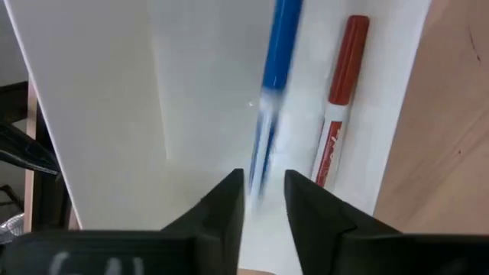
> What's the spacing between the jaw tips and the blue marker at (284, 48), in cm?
7.7 cm
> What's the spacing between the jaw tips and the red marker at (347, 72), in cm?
7.6 cm
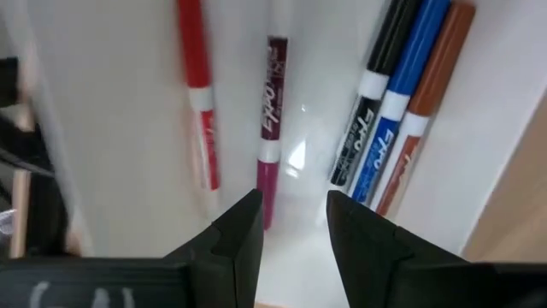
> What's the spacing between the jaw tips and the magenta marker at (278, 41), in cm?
7.3 cm
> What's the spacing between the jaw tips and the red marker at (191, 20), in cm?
9.3 cm
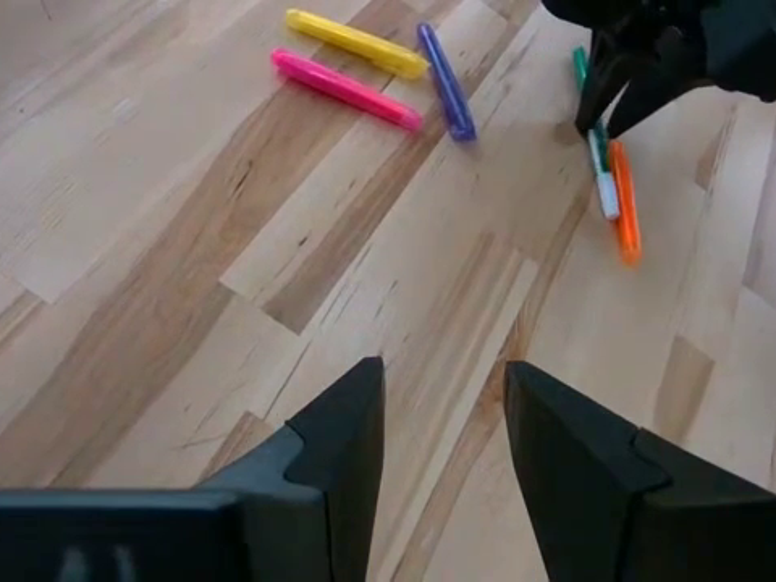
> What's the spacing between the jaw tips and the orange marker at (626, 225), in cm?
25.7 cm
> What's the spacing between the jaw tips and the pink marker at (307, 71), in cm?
23.3 cm
